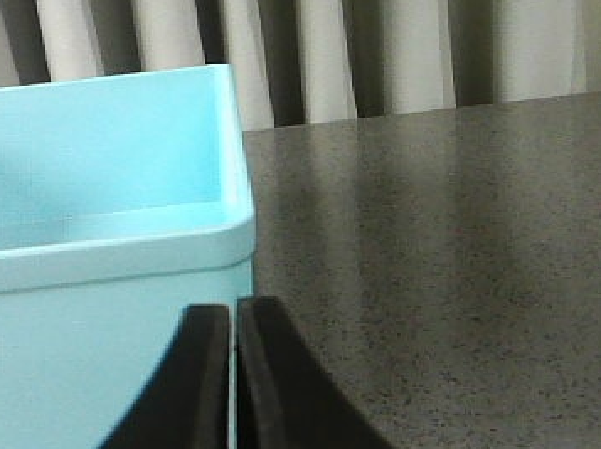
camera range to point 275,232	54.1 cm.
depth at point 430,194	57.9 cm.
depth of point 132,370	29.4 cm.
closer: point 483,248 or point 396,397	Point 396,397.
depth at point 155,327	28.8 cm.
